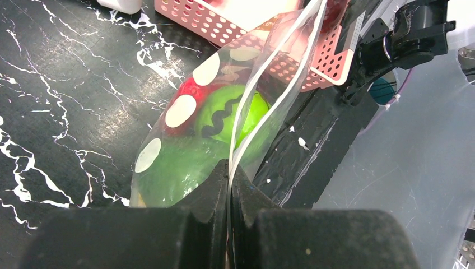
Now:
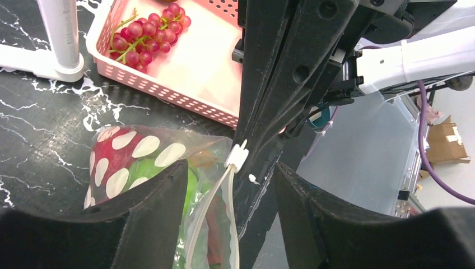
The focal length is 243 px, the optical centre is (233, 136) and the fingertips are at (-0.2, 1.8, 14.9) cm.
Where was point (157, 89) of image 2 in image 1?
[215, 26]
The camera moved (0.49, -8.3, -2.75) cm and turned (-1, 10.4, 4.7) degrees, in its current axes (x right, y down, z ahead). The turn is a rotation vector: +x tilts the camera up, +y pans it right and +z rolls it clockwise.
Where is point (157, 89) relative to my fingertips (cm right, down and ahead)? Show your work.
Match in image 1: (215, 26)
Lens distortion: small
Without the rotation = (215, 26) rotated by (1, -10.4, -4.7) degrees = (160, 21)
Disparity in y = 21 - 89 = -68 px
Pixels from centre = 21 - 136 = -115 px
Depth = (focal length × move down - pixels from centre × move ahead) / disparity = (243 × (-8.3) - (-115) × (-2.75)) / (-68) = (-2016.9 - 316.25) / (-68) = -2333.15 / (-68) = 34.3 cm
Right of the camera = (x - centre x) × depth / focal length = (157 - 233) × 34.3 / 243 = -10.7 cm
Down from the camera = (y - centre y) × depth / focal length = (89 - 136) × 34.3 / 243 = -6.6 cm
From the fingertips = (right, down, depth) - fingertips = (-10.7, -6.6, 34.3) - (-0.2, 1.8, 14.9) = (-10.5, -8.4, 19.4) cm
Is that point where the fingertips would close? no
